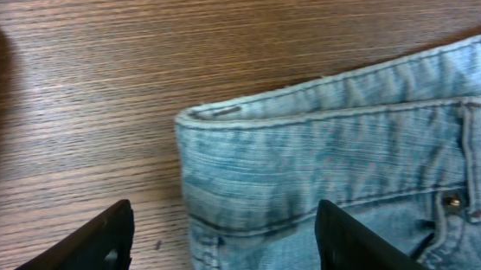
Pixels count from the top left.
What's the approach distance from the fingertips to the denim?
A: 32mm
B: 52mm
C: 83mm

A

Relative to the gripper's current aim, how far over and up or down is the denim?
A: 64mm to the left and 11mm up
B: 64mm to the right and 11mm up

B

